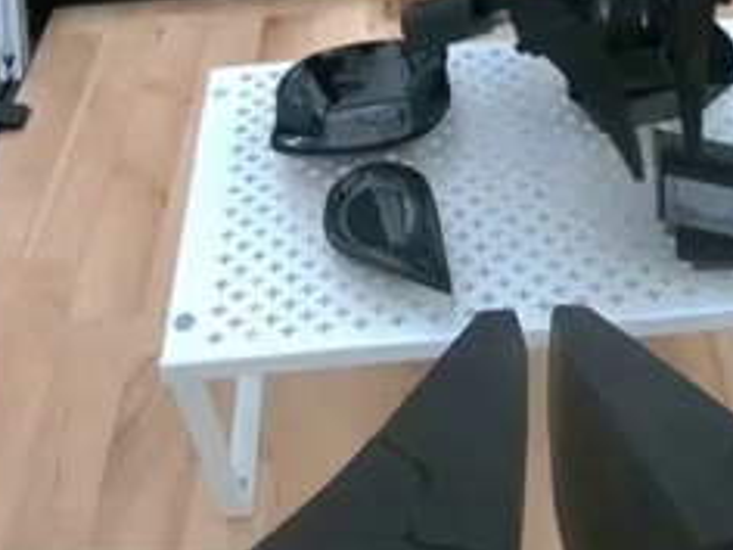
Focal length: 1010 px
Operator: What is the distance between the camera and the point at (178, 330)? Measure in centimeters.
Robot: 45.2
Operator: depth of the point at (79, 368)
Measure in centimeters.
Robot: 62.5
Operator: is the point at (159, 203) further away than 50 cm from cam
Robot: Yes.
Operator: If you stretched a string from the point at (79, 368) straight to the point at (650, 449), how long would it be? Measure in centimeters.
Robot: 58.7
